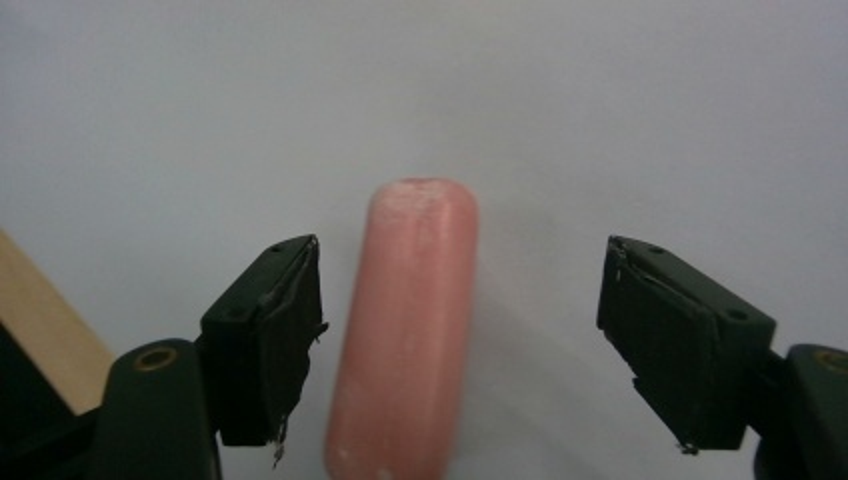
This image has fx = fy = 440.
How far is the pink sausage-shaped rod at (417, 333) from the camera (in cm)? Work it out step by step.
Physical span: about 2.9 cm
Opposite edges: (348, 322), (465, 342)
Span in pixels = sqrt((465 - 348)^2 + (342 - 322)^2) = 119 px
Distance = focal length * physical span / span in pixels = 440 * 2.9 / 119 = 10.7 cm
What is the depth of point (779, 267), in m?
0.150
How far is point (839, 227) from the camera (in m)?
0.152
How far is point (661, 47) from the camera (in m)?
0.182
